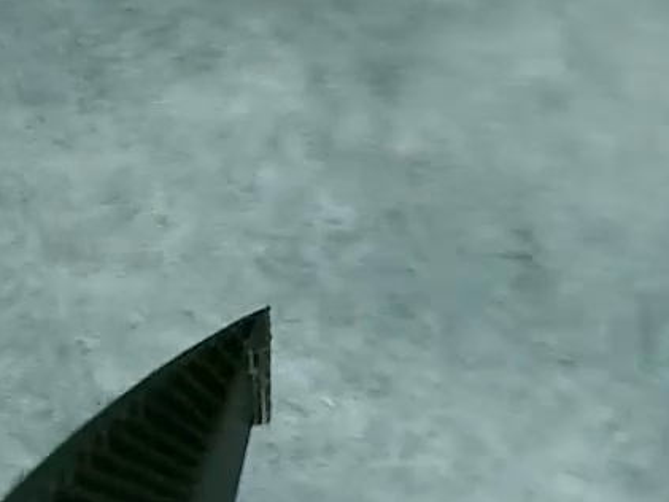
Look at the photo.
Taking depth into account, what's the distance between the surface at (131, 258) and the surface at (566, 132)?
(a) 11.0 centimeters
(b) 6.5 centimeters
Answer: (a)
Judging from the image, how far is the surface at (412, 342) from the surface at (501, 444)?
(a) 9.3 centimeters
(b) 6.3 centimeters
(c) 2.8 centimeters
(d) 4.2 centimeters
Answer: (d)
Is the gap between the camera and the surface at (501, 444) smaller than 30 centimeters?
(a) Yes
(b) No
Answer: (a)
What is the distance between the surface at (145, 164) and the surface at (181, 137), measured point to point?
Answer: 1.2 centimeters
Depth to the surface at (566, 132), please.
(a) 42.2 centimeters
(b) 67.3 centimeters
(c) 16.7 centimeters
(d) 26.5 centimeters
Answer: (c)
How far back from the lens is the surface at (181, 137)?
(a) 25.2 centimeters
(b) 16.8 centimeters
Answer: (b)
